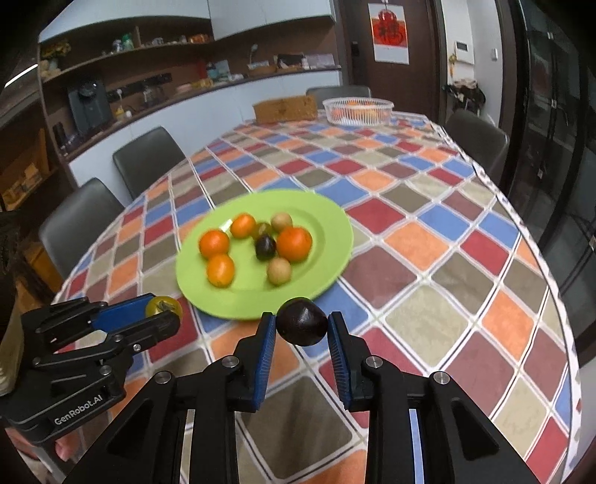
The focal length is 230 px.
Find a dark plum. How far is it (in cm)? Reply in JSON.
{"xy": [302, 322], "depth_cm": 11.5}
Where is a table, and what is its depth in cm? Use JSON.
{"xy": [428, 242], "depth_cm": 25.6}
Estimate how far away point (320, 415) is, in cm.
14.4
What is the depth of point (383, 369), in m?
0.073
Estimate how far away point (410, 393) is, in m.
0.063
